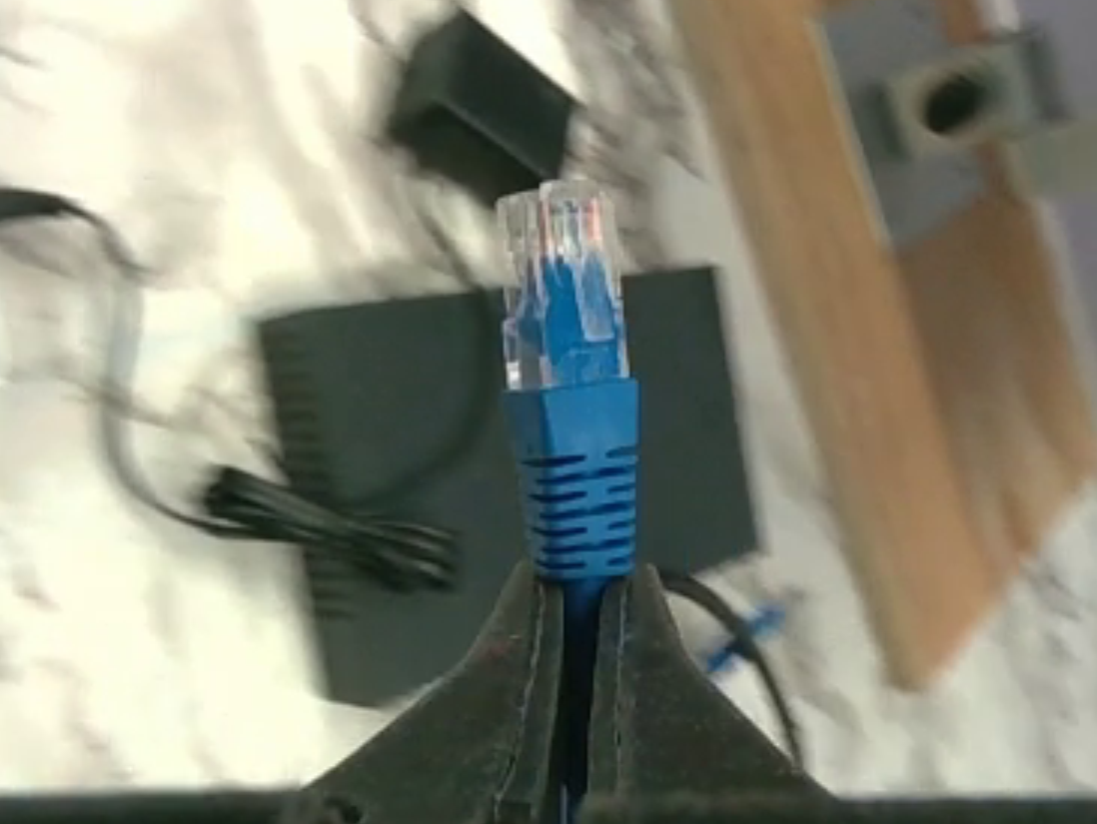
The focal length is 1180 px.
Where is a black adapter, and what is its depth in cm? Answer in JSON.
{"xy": [478, 115], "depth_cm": 32.0}
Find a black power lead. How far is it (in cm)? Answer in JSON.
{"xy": [391, 552], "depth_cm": 28.0}
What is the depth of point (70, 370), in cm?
26.4
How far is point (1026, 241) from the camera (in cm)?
59.0
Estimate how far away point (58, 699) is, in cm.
25.7
